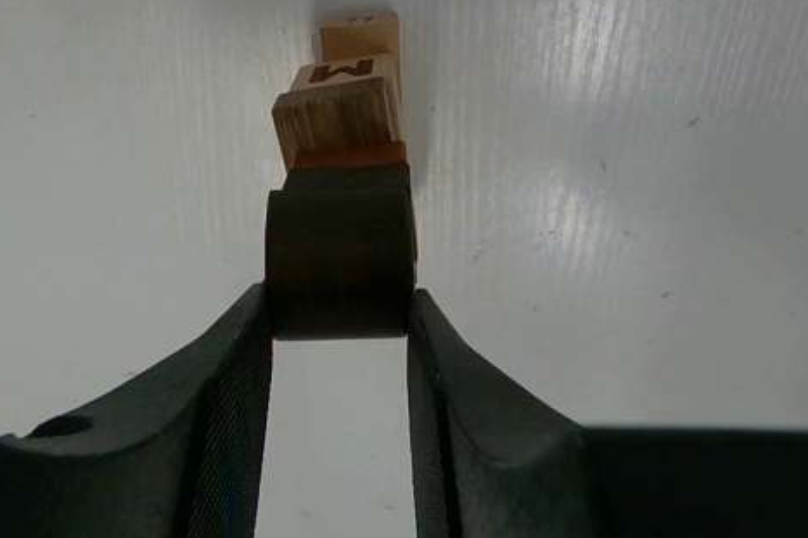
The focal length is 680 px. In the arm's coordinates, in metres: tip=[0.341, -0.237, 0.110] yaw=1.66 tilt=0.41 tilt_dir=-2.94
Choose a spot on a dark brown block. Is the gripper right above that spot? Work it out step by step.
Dark brown block: at (339, 258)
Where the gripper would land: (341, 296)
Offset right in the image ~ 0.000 m
Offset up in the image ~ 0.008 m
Image right, in the arm's axes = (cos(yaw), sin(yaw)) = (cos(1.66), sin(1.66)) = (-0.089, 0.996)
Image up, in the arm's axes = (-sin(yaw), cos(yaw)) = (-0.996, -0.089)
Move = offset right * image right + offset up * image up = 0.000 * (-0.089, 0.996) + 0.008 * (-0.996, -0.089) = (-0.008, -0.001) m
Goal = tip + move = (0.341, -0.237) + (-0.008, -0.001) = (0.333, -0.238) m
Length of the move = sqrt((-0.008)**2 + (-0.001)**2) = 0.008 m
Lined up (within 0.02 m)? 0.008 < 0.02, so yes
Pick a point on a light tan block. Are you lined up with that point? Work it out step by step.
Light tan block: at (341, 120)
Where the gripper would land: (341, 296)
Offset right in the image ~ -0.004 m
Offset up in the image ~ 0.025 m
Image right, in the arm's axes = (cos(yaw), sin(yaw)) = (cos(1.66), sin(1.66)) = (-0.089, 0.996)
Image up, in the arm's axes = (-sin(yaw), cos(yaw)) = (-0.996, -0.089)
Move = offset right * image right + offset up * image up = -0.004 * (-0.089, 0.996) + 0.025 * (-0.996, -0.089) = (-0.025, -0.006) m
Goal = tip + move = (0.341, -0.237) + (-0.025, -0.006) = (0.316, -0.243) m
Length of the move = sqrt((-0.025)**2 + (-0.006)**2) = 0.026 m
Lined up (within 0.02 m)? 0.026 >= 0.02, so no
